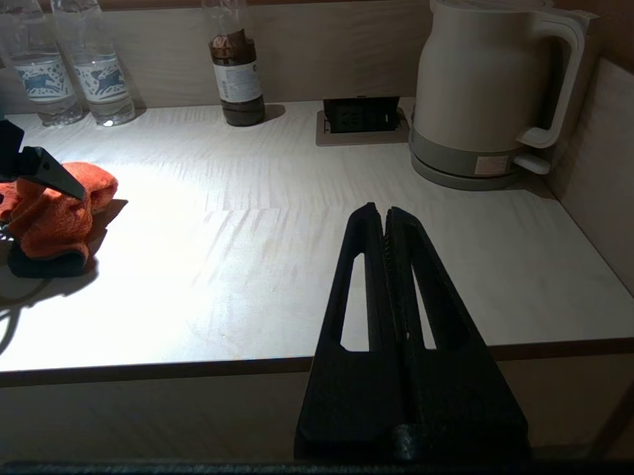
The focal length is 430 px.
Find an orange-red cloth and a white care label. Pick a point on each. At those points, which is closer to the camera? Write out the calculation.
Orange-red cloth: at (47, 216), depth ~ 39.7 cm
White care label: at (238, 81), depth ~ 61.1 cm
Compare the depths: 39.7 < 61.1
Closer to the camera: orange-red cloth
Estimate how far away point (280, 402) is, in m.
0.345
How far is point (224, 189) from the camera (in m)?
0.514
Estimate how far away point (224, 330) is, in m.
0.342
